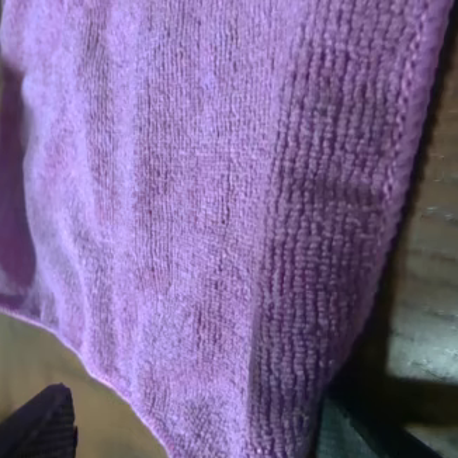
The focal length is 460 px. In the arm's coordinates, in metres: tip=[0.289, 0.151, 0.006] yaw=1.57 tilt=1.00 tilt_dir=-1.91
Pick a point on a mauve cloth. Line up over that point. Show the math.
Mauve cloth: at (188, 205)
Where the gripper would land: (245, 400)
Offset right in the image: about -0.036 m
Offset up in the image: about 0.042 m
Image right, in the arm's axes = (cos(yaw), sin(yaw)) = (cos(1.57), sin(1.57)) = (0.001, 1.000)
Image up, in the arm's axes = (-sin(yaw), cos(yaw)) = (-1.000, 0.001)
Move = offset right * image right + offset up * image up = -0.036 * (0.001, 1.000) + 0.042 * (-1.000, 0.001) = (-0.042, -0.036) m
New position = tip + move = (0.289, 0.151) + (-0.042, -0.036) = (0.247, 0.115) m
Length of the move = sqrt((-0.042)^2 + (-0.036)^2) = 0.055 m
Lined up to begin with (within 0.02 m)? 0.055 >= 0.02, so no
